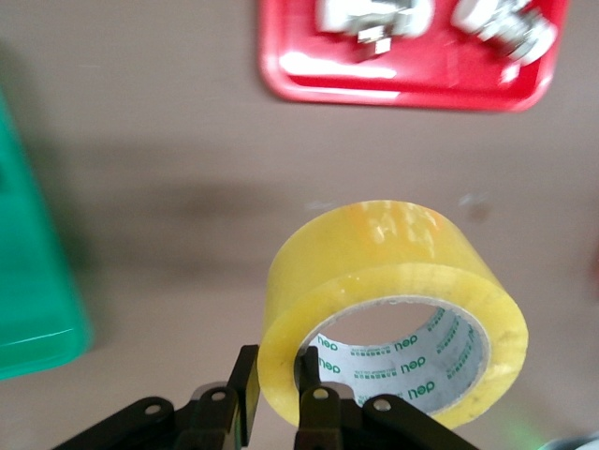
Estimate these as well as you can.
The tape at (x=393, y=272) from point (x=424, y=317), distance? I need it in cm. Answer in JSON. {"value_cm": 44.8}
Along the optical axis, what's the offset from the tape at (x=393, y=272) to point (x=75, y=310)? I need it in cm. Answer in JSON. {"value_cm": 26.1}
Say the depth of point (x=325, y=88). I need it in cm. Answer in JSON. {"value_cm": 37.7}
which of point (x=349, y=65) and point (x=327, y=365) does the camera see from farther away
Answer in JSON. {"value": "point (x=349, y=65)"}
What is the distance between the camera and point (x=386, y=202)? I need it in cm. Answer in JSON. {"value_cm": 15.3}
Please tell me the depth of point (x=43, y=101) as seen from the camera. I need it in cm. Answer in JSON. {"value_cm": 33.3}
